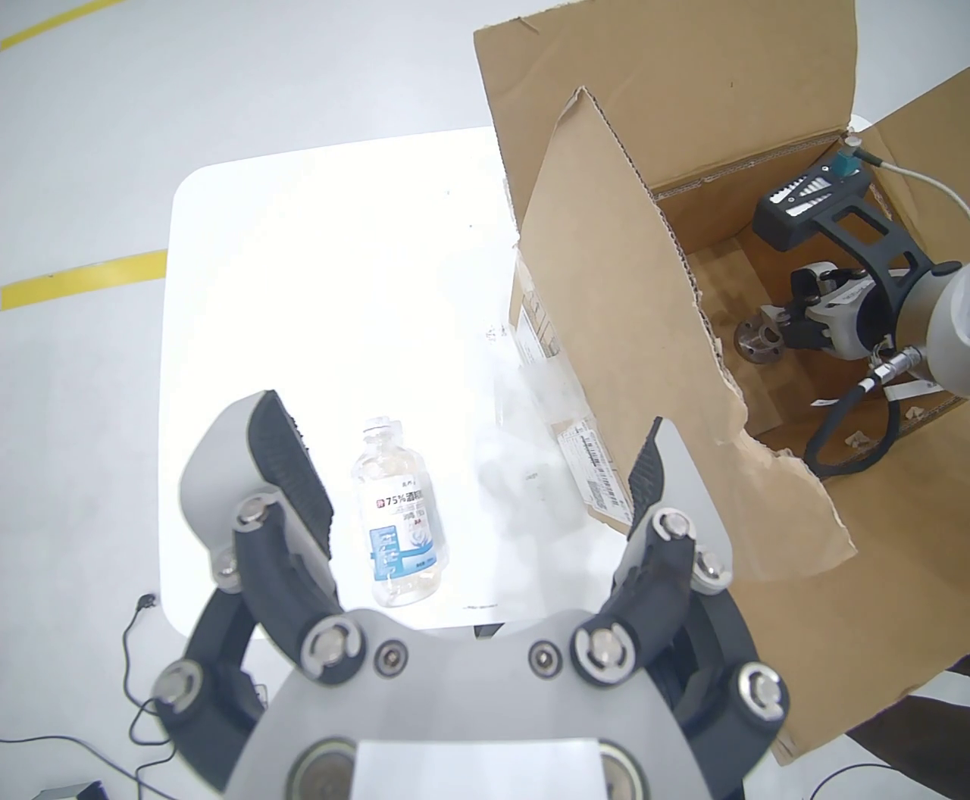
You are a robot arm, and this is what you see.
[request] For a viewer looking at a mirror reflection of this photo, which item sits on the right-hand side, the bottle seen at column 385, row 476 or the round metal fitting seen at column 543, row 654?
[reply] the bottle
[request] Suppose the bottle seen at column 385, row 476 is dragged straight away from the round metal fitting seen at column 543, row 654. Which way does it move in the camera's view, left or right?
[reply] left
